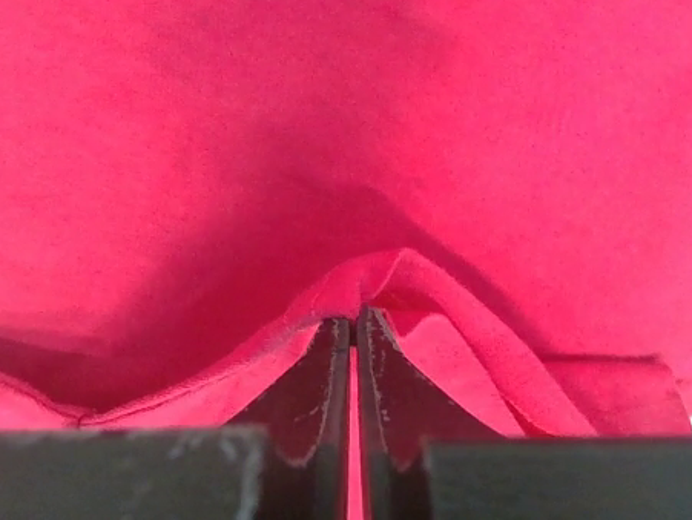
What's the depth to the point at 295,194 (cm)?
17.6
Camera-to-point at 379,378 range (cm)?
9.8
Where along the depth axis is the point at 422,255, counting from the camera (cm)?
18.5
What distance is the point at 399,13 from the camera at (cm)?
15.5
